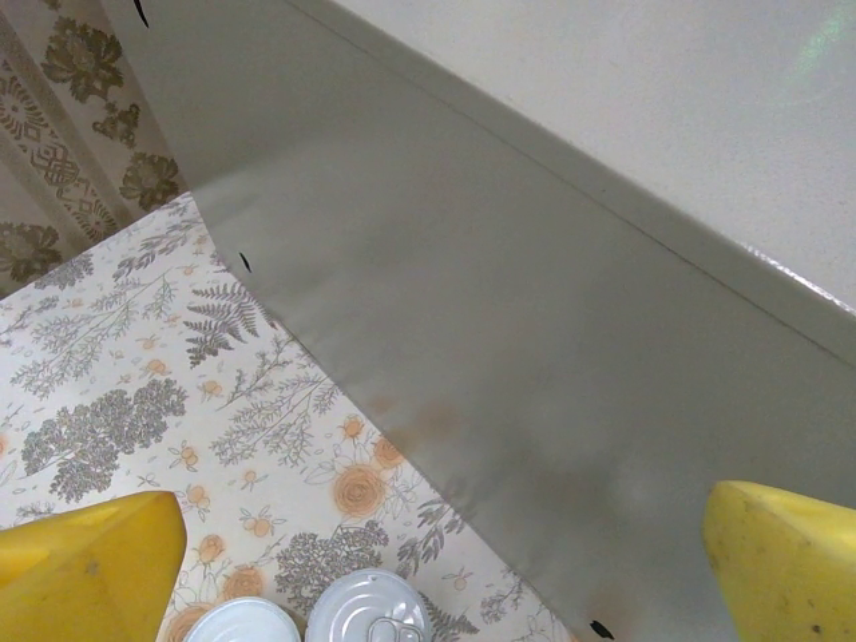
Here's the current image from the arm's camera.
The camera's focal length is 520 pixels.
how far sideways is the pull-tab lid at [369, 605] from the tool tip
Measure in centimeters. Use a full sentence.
With respect to the gripper tips, the lateral displacement of the pull-tab lid at [369, 605] is 4.1 centimeters to the left.

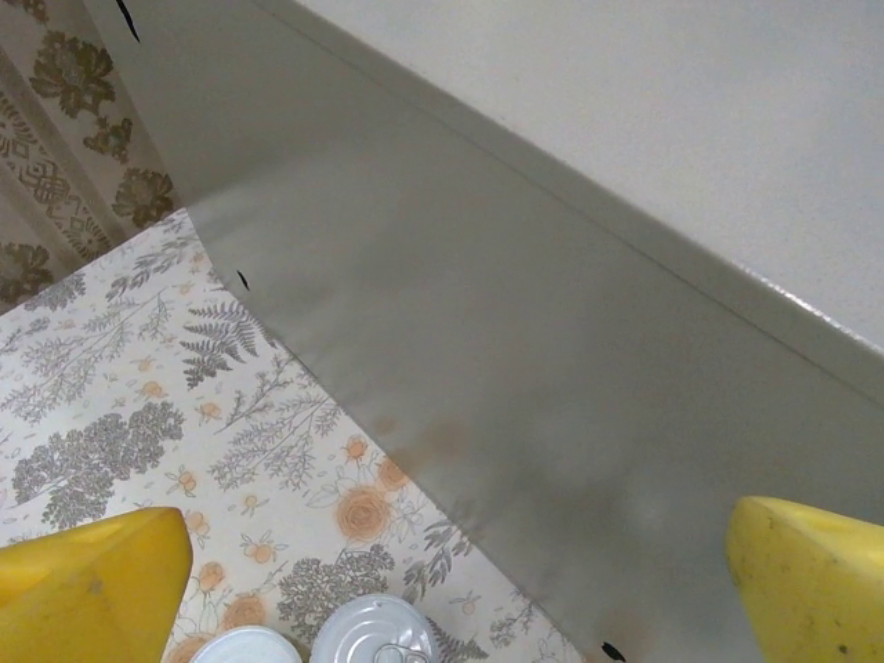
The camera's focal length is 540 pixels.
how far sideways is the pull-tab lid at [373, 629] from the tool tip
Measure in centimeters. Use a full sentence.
With respect to the gripper tips, the lateral displacement of the pull-tab lid at [373, 629] is 4.6 centimeters to the left.

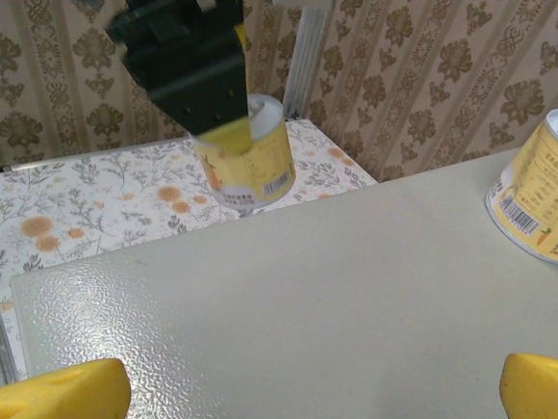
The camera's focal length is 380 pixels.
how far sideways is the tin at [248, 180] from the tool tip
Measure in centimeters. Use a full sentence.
With respect to the gripper tips, the lateral displacement of the tin at [248, 180] is 4.5 centimeters to the left.

